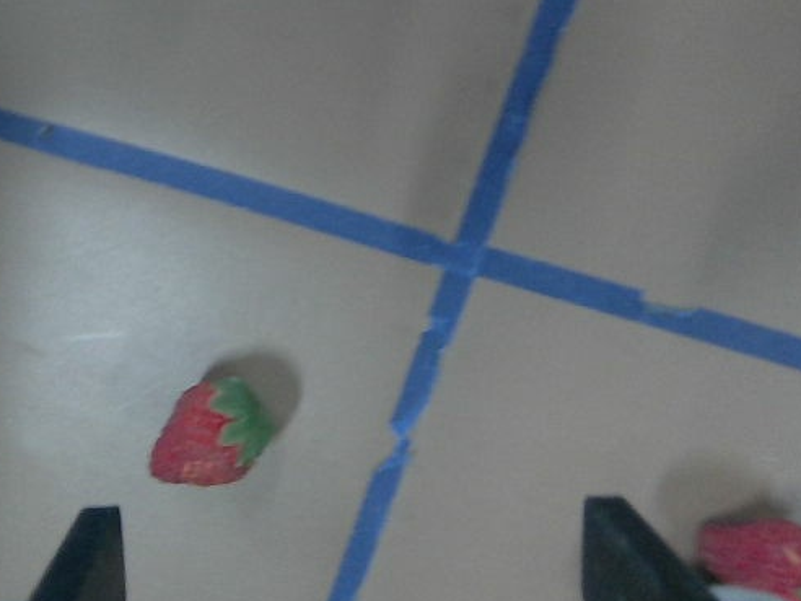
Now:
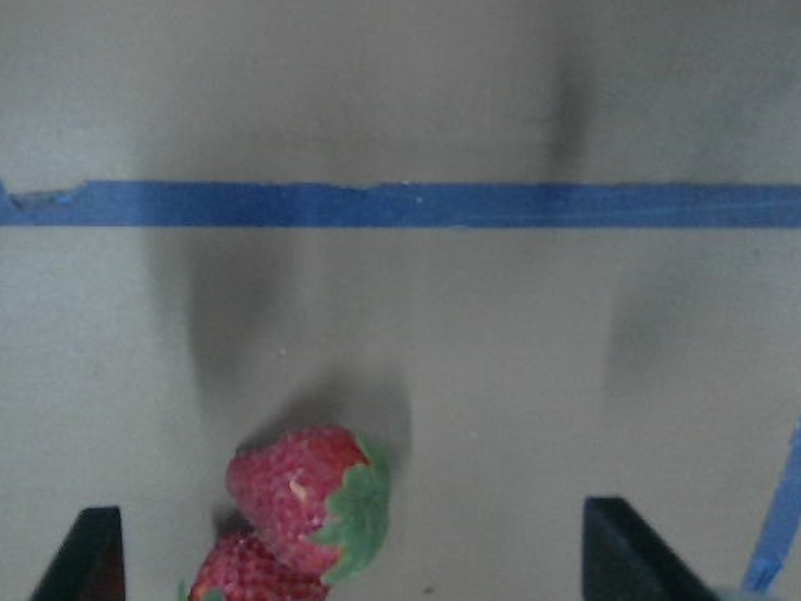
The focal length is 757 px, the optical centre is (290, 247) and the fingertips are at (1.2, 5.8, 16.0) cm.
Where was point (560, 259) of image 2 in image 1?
out of view
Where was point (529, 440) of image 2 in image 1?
out of view
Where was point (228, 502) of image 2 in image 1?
[694, 555]
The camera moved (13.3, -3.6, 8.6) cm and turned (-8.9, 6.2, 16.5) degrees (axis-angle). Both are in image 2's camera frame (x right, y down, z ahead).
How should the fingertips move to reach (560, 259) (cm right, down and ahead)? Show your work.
Same point in image 1: out of view, so can't triangulate
Depth by eye ≈ 16.2 cm
Right of the camera = (x - centre x) * depth / focal length = (560 - 290) * 16.2 / 757 = 5.8 cm
Down from the camera = (y - centre y) * depth / focal length = (259 - 247) * 16.2 / 757 = 0.3 cm
Offset = (right, down, depth) - fingertips = (5.8, 0.3, 16.2) - (1.2, 5.8, 16.0) = (4.6, -5.5, 0.2) cm
Between the fingers? no
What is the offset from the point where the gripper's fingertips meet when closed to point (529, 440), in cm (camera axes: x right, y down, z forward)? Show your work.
Same point in image 1: out of view, so can't triangulate
Depth by eye ≈ 18.1 cm
Right of the camera = (x - centre x) * depth / focal length = (529 - 290) * 18.1 / 757 = 5.7 cm
Down from the camera = (y - centre y) * depth / focal length = (440 - 247) * 18.1 / 757 = 4.6 cm
Offset = (right, down, depth) - fingertips = (5.7, 4.6, 18.1) - (1.2, 5.8, 16.0) = (4.5, -1.2, 2.1) cm
Between the fingers? no
